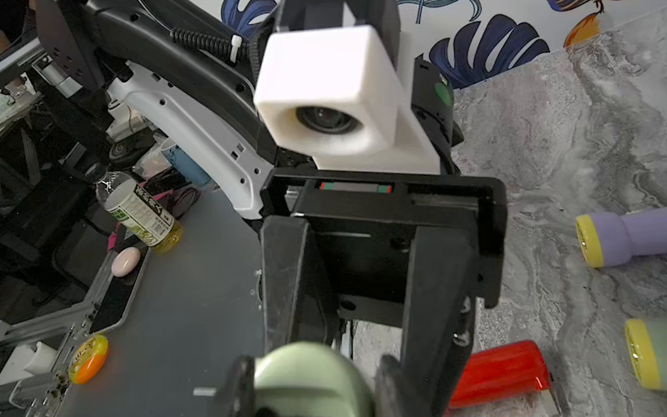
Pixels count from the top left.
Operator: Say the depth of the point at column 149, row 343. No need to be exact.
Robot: 63 cm
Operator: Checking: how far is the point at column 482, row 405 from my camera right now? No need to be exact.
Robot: 38 cm
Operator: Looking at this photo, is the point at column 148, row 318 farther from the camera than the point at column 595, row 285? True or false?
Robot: true
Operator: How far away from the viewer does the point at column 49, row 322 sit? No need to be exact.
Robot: 78 cm
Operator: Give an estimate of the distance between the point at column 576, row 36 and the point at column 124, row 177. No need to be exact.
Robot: 79 cm
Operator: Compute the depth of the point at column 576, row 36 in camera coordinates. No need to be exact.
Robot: 64 cm
